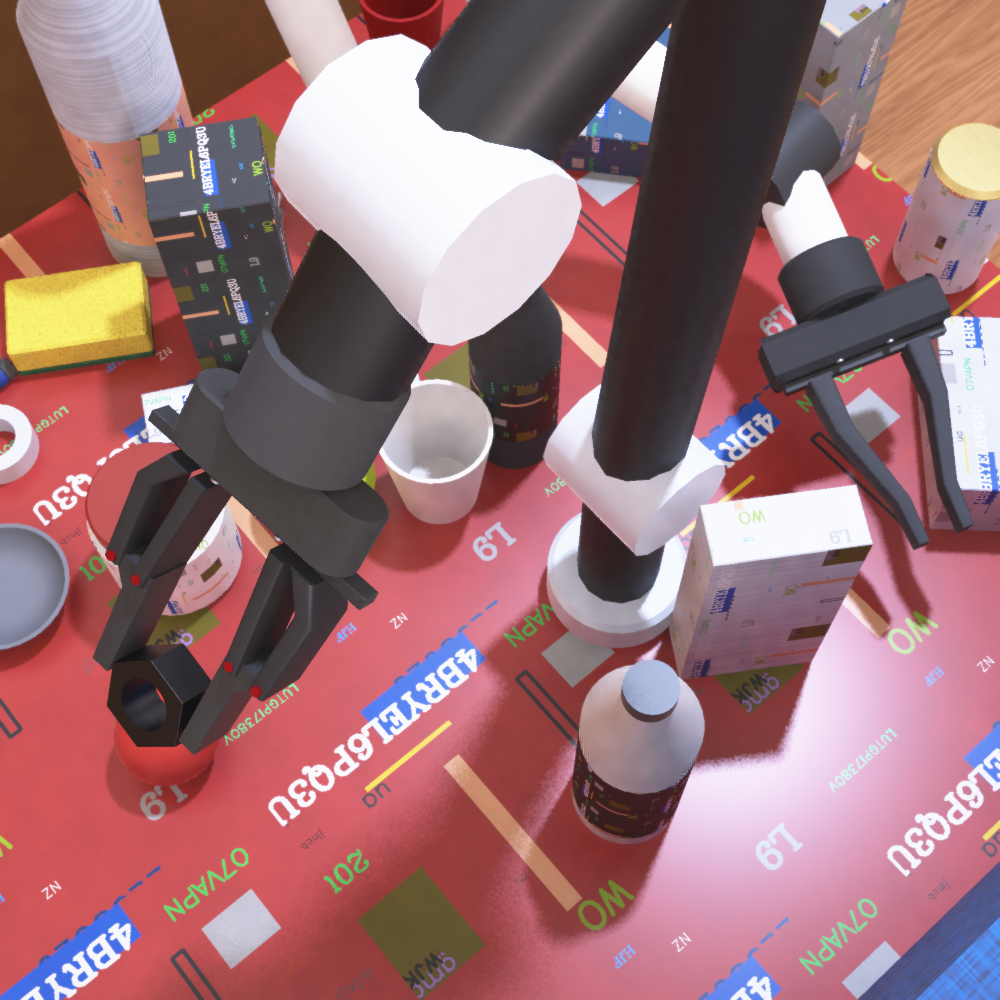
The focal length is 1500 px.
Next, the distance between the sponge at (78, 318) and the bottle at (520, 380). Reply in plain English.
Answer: It's about 345 mm.
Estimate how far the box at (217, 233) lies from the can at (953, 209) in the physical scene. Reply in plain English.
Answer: About 497 mm, straight-line.
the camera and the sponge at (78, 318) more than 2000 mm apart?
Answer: No
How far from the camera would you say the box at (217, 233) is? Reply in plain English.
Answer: Maybe 941 mm.
